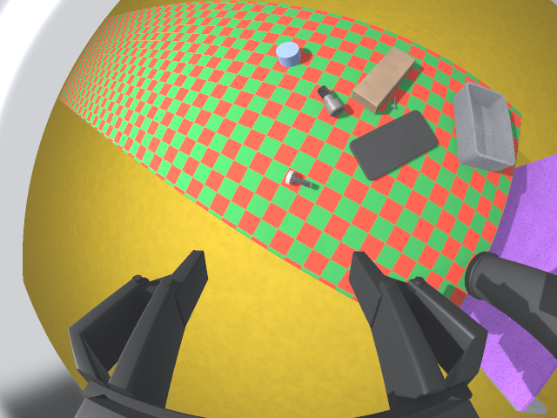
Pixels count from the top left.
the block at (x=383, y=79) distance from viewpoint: 12.7 inches
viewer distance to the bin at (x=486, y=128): 11.5 inches
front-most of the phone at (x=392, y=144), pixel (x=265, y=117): the phone at (x=392, y=144)
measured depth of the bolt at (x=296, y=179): 14.5 inches
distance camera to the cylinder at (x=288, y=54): 14.5 inches
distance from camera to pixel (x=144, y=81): 19.8 inches
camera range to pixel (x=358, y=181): 14.2 inches
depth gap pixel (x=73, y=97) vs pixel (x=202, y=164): 8.5 inches
